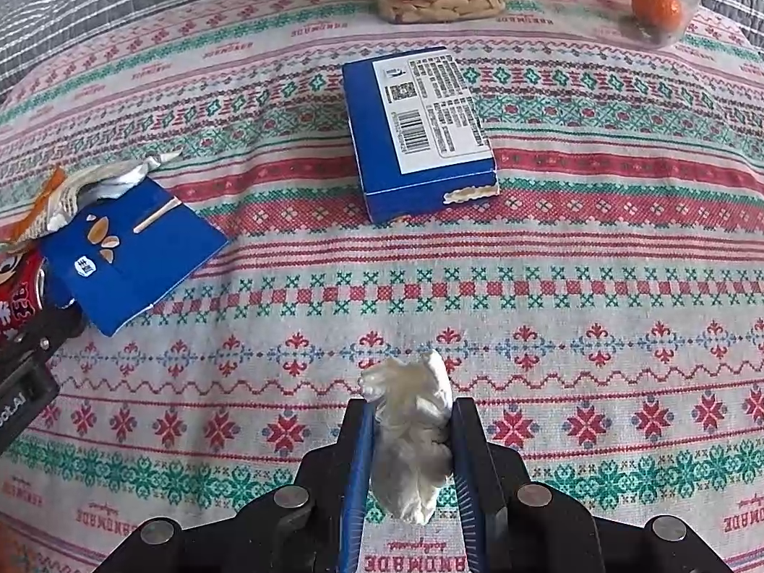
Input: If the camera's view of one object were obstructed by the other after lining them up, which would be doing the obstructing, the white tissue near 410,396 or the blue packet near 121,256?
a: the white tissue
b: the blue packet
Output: a
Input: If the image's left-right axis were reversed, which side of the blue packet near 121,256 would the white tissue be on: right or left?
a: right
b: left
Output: b
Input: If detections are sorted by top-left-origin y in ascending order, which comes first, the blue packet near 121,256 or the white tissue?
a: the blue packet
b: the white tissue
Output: a
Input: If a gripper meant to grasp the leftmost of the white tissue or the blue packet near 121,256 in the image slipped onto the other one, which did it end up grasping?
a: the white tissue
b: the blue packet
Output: a
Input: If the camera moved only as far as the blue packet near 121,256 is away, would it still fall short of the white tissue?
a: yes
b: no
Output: b
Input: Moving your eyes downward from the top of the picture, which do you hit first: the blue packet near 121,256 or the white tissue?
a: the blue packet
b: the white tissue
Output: a
